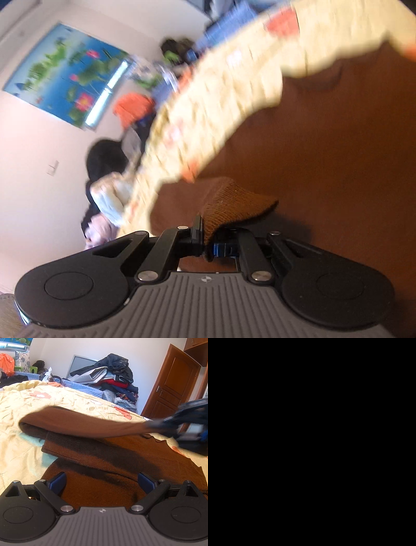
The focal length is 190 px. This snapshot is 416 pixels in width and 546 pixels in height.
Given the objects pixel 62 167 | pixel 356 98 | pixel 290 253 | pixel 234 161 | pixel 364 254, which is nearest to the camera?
pixel 290 253

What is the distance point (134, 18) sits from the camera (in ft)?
6.569

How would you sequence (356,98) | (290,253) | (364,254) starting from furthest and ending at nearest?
(356,98) → (364,254) → (290,253)

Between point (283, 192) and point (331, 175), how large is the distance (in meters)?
0.054

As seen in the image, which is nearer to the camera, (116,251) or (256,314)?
(256,314)

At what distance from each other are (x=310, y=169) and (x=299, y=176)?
0.044 feet

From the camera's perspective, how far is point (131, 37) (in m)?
2.181

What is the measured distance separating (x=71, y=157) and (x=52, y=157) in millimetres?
260

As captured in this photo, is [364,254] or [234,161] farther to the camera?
[234,161]

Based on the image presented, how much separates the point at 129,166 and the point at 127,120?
33.56 inches

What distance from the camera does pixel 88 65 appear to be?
188.4cm

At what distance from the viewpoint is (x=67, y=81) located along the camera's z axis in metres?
1.758

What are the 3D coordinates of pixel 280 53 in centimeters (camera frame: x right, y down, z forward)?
(12.0, -20.2, 25.8)

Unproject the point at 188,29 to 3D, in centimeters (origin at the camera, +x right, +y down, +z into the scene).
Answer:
(-25.8, -205.0, 215.2)

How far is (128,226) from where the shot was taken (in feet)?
1.808

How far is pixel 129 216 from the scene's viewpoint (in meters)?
0.578

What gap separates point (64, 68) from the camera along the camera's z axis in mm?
1707

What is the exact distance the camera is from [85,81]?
1.892 meters

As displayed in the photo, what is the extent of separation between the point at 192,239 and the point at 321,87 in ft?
0.674

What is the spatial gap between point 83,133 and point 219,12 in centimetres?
199.8

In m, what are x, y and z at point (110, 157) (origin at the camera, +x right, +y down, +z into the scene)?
(-0.511, -0.094, 0.921)

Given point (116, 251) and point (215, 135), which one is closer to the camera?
point (116, 251)

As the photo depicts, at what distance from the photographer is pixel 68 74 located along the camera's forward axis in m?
1.746
